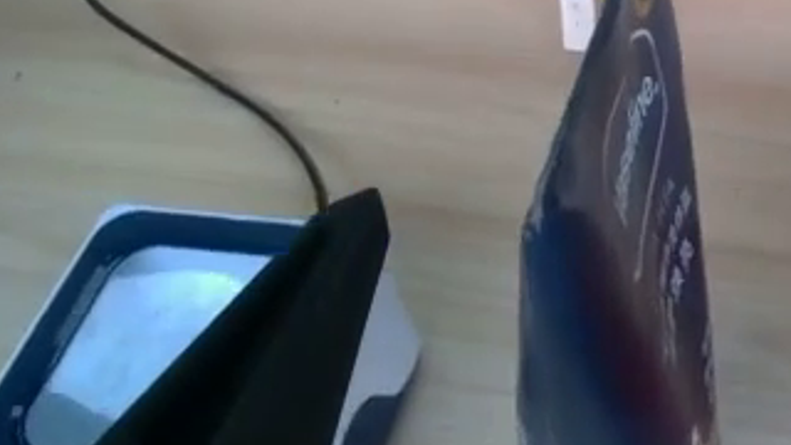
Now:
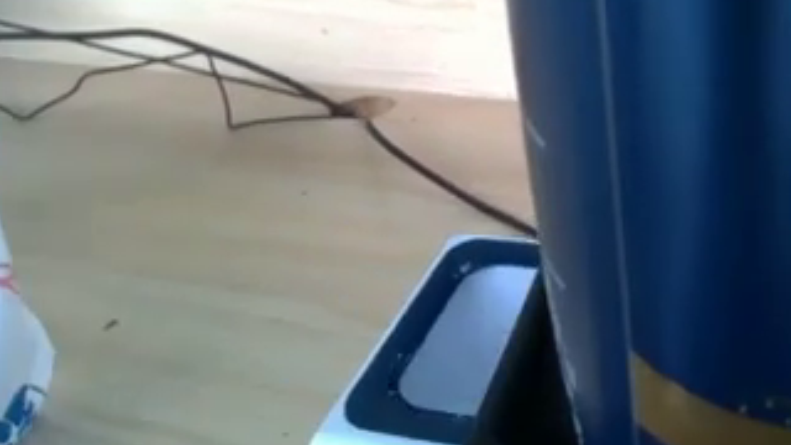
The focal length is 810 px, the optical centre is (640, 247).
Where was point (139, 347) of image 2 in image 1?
out of view
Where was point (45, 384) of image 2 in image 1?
out of view
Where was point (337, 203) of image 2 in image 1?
[57, 89]
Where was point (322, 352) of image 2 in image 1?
[29, 300]
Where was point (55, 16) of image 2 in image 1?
out of view
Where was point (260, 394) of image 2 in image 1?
out of view
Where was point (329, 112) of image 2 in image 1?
out of view
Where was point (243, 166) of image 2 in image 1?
out of view
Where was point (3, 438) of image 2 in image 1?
out of view
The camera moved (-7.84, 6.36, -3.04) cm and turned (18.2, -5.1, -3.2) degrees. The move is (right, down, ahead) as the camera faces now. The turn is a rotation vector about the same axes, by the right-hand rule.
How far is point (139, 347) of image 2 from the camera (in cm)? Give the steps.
Match in image 1: out of view, so can't triangulate
Depth by eye ≈ 35.0 cm
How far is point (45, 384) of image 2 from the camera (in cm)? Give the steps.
Match in image 1: out of view, so can't triangulate
Depth by eye ≈ 31.9 cm
